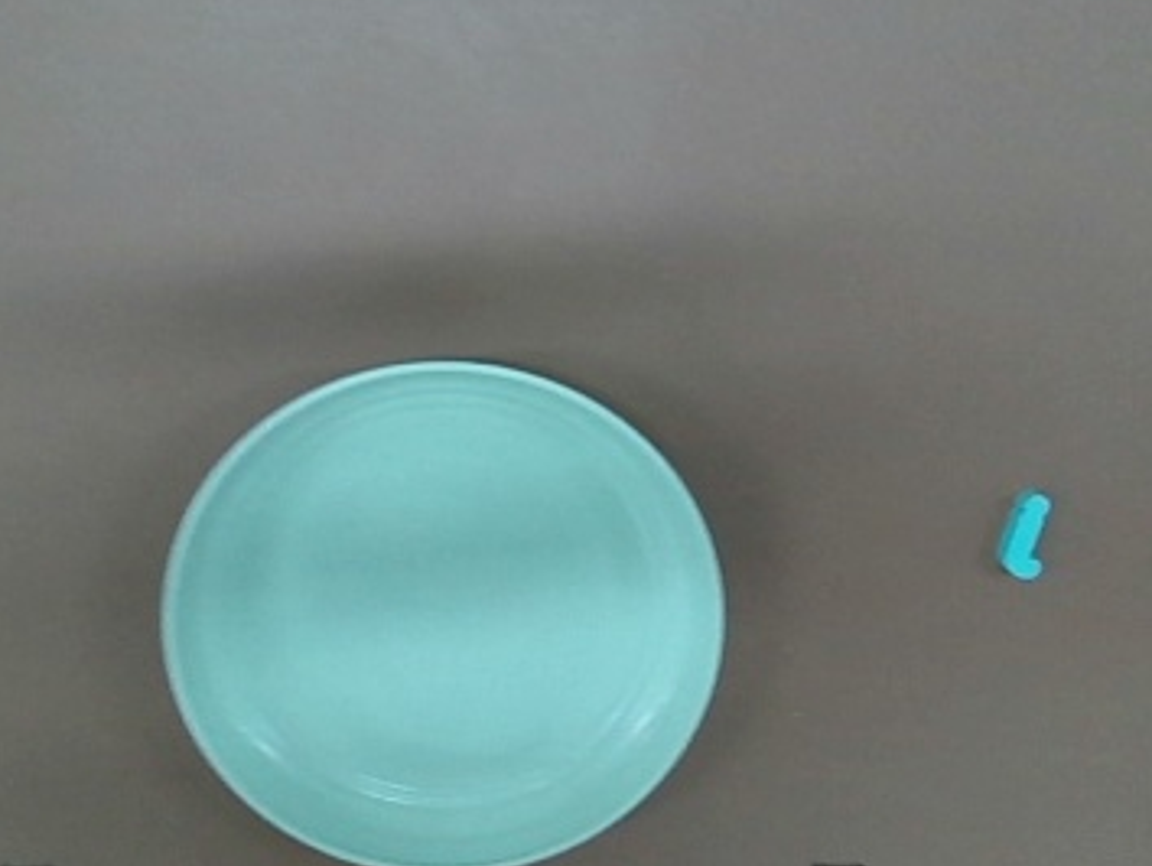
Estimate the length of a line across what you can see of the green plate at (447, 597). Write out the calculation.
Physical size ≈ 19.7 cm
Edges: (164, 618), (720, 618)
Size in the image = 720 − 164 = 556 px
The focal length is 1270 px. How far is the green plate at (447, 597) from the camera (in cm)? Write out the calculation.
Depth = focal length × physical size ÷ size in the image = 1270 × 19.7 ÷ 556 = 45.0 cm
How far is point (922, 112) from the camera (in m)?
0.436
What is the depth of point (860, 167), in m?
0.440
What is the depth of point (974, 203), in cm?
44.5
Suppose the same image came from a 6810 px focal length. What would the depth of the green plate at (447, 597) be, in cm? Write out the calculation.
Depth = focal length × physical size ÷ size in the image = 6810 × 19.7 ÷ 556 = 241.3 cm
